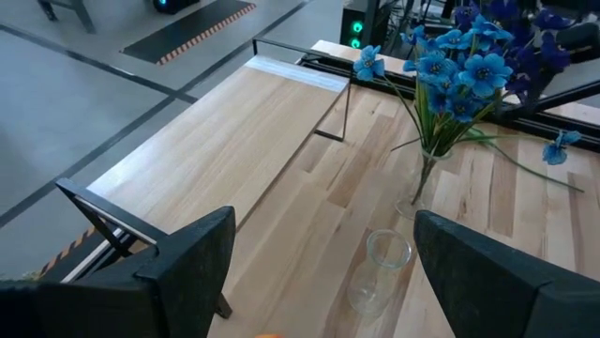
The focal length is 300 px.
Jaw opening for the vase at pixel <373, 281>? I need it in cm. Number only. 5.7
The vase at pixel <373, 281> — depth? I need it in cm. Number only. 44.6
